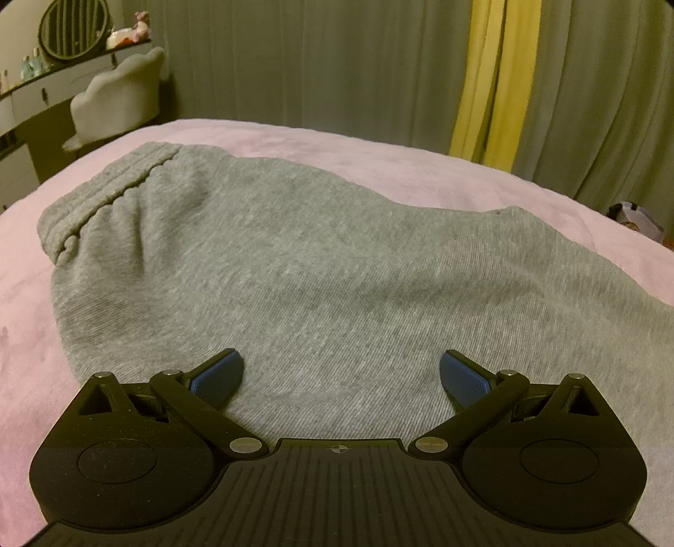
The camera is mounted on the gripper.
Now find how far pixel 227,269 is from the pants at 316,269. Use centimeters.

It's about 5.0 cm.

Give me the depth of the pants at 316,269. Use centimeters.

Around 16.6 cm.

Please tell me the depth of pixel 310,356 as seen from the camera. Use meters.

Around 0.140 m.

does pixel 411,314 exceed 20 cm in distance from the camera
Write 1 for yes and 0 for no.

0

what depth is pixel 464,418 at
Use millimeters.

Depth: 74 mm.

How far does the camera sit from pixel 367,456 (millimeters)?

It's roughly 60 mm from the lens.

